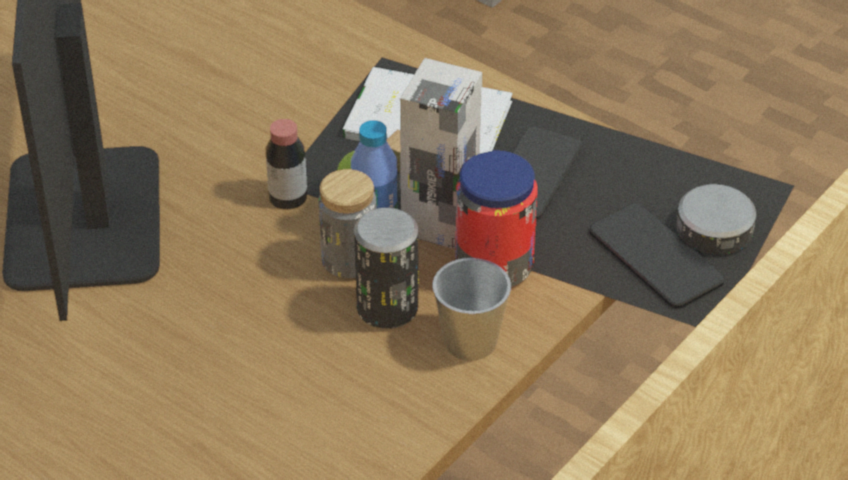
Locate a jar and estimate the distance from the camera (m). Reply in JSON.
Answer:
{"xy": [497, 212], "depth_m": 2.070}

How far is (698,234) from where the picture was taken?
2175 millimetres

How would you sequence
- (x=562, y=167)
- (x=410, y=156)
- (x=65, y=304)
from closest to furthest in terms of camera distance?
(x=65, y=304) → (x=410, y=156) → (x=562, y=167)

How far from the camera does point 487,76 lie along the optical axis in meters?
2.415

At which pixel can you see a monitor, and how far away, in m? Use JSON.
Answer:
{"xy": [54, 142], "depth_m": 1.959}

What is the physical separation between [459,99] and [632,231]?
272 millimetres

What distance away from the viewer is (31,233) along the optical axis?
7.229 ft

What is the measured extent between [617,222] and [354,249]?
30.4cm

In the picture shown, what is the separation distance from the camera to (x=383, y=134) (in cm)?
211.0

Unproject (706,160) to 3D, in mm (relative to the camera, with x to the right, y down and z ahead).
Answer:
(327, -92, 2304)

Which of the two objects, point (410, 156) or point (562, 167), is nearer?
point (410, 156)

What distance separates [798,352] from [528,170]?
574mm

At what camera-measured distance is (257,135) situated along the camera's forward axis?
2.337 m

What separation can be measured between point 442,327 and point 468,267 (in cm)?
6.8

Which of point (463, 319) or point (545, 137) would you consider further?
point (545, 137)

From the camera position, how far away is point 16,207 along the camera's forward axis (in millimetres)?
2234

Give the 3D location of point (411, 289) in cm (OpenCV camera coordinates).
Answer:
(-1.3, 5.2, 208.3)

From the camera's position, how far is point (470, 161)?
2.101 metres

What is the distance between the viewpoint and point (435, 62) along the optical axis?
6.950 ft
